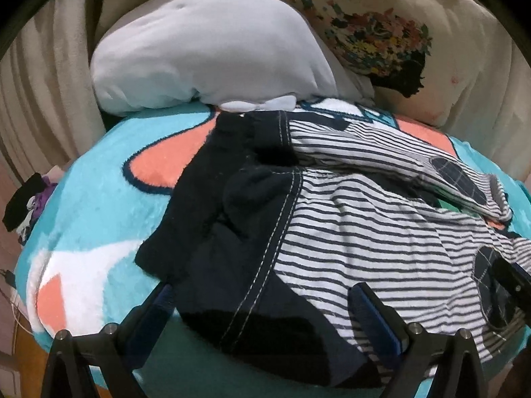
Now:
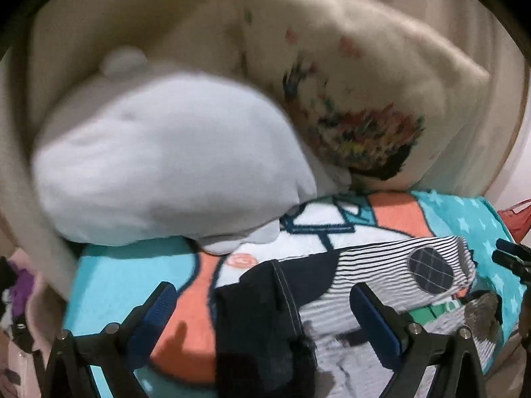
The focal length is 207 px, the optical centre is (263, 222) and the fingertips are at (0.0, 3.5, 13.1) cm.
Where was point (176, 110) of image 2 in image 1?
[215, 1]
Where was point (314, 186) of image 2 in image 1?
[331, 76]
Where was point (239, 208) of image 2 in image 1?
[256, 61]
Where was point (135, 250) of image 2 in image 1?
[162, 111]
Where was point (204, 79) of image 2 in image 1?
out of view
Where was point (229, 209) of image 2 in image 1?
[247, 60]
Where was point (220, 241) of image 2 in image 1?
[237, 100]
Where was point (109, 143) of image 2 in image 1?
[161, 20]
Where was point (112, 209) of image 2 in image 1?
[153, 59]
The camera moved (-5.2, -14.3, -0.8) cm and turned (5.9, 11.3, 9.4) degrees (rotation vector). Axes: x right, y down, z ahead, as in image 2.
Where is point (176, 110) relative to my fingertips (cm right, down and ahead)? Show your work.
Same point in image 1: (215, 1)
Lens distortion: too large to triangulate
Depth ≈ 14.8 cm
Right of the camera ≈ -7.5 cm
Down from the camera ≈ -9.6 cm
From the fingertips = (right, down, depth) - fingertips = (-7.5, -9.6, 14.8) - (0.0, 3.5, 13.1) = (-7.5, -13.1, 1.7) cm
Between the fingers? no
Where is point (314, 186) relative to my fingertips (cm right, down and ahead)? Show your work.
Same point in image 1: (331, 76)
Lens distortion: too large to triangulate
Depth ≈ 27.2 cm
Right of the camera ≈ 6.9 cm
Down from the camera ≈ -5.0 cm
From the fingertips = (right, down, depth) - fingertips = (6.9, -5.0, 27.2) - (0.0, 3.5, 13.1) = (6.9, -8.5, 14.1) cm
Between the fingers? no
